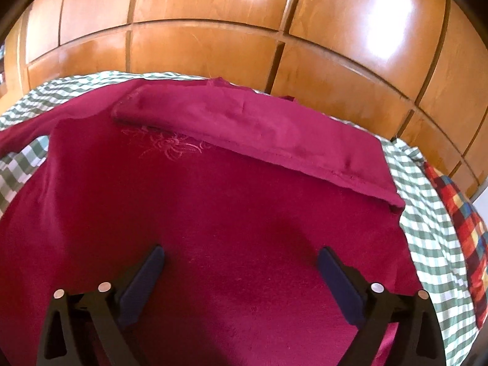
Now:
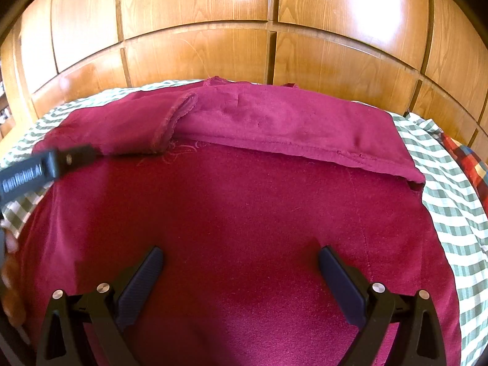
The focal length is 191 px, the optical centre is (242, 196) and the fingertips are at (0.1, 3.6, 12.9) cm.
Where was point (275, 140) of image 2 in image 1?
[277, 152]
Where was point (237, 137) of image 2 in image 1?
[242, 144]
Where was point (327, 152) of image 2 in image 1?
[322, 170]
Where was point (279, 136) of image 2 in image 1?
[281, 149]
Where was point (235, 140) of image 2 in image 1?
[239, 146]
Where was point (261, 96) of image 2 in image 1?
[265, 107]
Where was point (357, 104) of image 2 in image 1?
[351, 128]
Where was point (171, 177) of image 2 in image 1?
[174, 174]
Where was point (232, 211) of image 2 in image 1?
[234, 214]
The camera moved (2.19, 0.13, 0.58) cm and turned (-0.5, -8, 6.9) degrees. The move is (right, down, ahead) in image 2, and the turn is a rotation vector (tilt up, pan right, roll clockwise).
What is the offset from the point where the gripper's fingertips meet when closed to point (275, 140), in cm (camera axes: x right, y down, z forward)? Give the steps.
Same point in image 1: (277, 152)
Lens distortion: small
Without the rotation = (277, 152) rotated by (0.5, 8, -6.9) degrees = (300, 143)
Disparity in x = 300 - 275 = 25 px
Pixels from centre = 300 - 242 = 58 px
Depth = (focal length × move right - pixels from centre × move ahead) / disparity = (191 × 2.19 - 58 × 0.58) / 25 = (418.29 - 33.64) / 25 = 384.65 / 25 = 15.4 cm
Right of the camera ≈ 2.8 cm
Down from the camera ≈ -4.7 cm
Offset = (right, down, depth) - fingertips = (2.8, -4.7, 15.4) - (0.1, 3.6, 12.9) = (2.7, -8.3, 2.5) cm
Would the fingertips close on that exact spot? no
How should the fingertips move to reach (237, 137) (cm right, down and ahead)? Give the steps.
Same point in image 1: (242, 144)
Lens distortion: small
Without the rotation = (242, 144) rotated by (0.5, 8, -6.9) degrees = (262, 141)
Disparity in x = 262 - 237 = 25 px
Pixels from centre = 262 - 242 = 20 px
Depth = (focal length × move right - pixels from centre × move ahead) / disparity = (191 × 2.19 - 20 × 0.58) / 25 = (418.29 - 11.6) / 25 = 406.69 / 25 = 16.3 cm
Right of the camera = (x - centre x) × depth / focal length = (237 - 242) × 16.3 / 191 = -0.4 cm
Down from the camera = (y - centre y) × depth / focal length = (137 - 196) × 16.3 / 191 = -5.0 cm
Offset = (right, down, depth) - fingertips = (-0.4, -5.0, 16.3) - (0.1, 3.6, 12.9) = (-0.5, -8.6, 3.4) cm
Would the fingertips close on that exact spot? no
